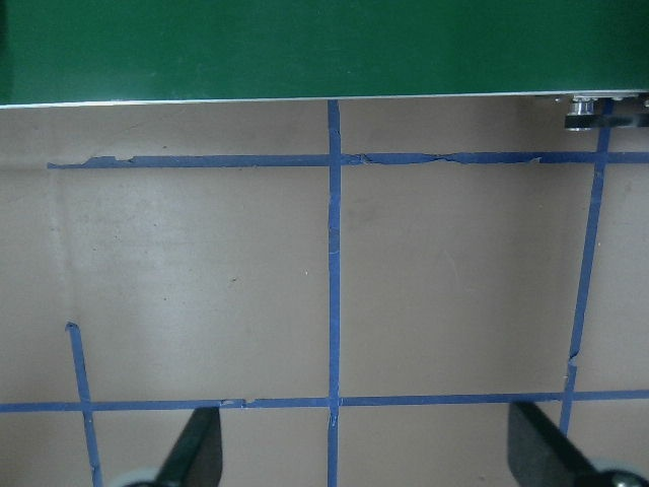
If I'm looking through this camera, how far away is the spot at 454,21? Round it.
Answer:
Around 32 cm.
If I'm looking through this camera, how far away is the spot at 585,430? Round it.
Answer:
Around 48 cm.
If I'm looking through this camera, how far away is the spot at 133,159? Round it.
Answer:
Around 40 cm.
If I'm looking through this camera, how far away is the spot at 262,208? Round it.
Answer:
Around 42 cm.
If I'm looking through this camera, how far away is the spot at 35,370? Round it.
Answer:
Around 45 cm.
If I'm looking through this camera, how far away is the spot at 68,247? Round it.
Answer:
Around 42 cm.
